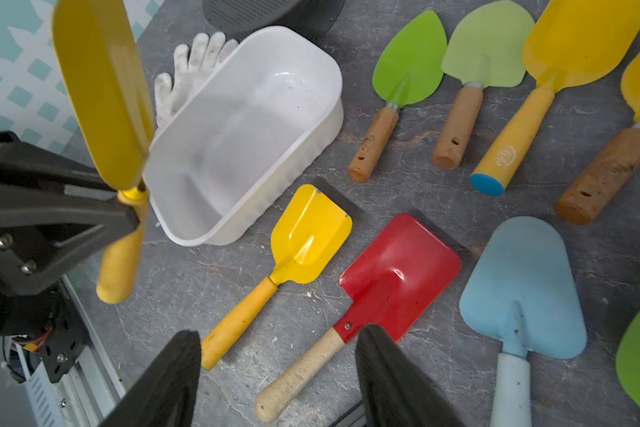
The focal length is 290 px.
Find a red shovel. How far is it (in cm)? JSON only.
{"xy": [407, 265], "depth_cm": 26.1}
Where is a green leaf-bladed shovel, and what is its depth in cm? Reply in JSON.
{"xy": [407, 71], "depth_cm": 32.4}
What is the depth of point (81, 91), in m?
0.109
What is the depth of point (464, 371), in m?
0.230
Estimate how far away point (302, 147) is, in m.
0.298
